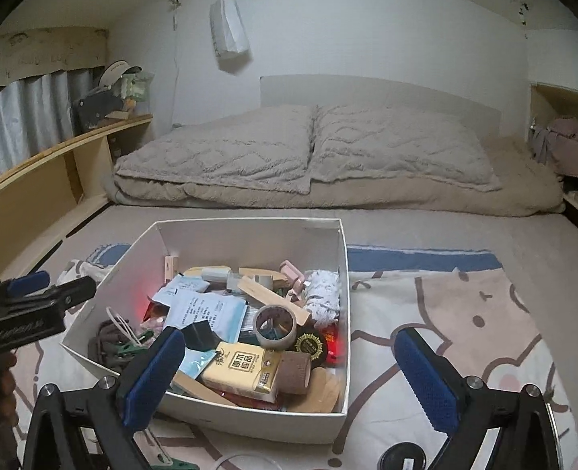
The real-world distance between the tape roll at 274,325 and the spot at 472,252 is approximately 48.0 cm.
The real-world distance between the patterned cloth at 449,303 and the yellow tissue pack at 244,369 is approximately 31.6 cm.
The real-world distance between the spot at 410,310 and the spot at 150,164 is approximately 84.3 cm.
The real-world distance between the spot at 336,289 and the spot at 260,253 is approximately 14.0 cm.
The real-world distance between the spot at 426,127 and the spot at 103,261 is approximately 103.9 cm.
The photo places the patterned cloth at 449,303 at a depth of 31.8 cm.
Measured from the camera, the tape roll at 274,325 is 24.4 cm away.
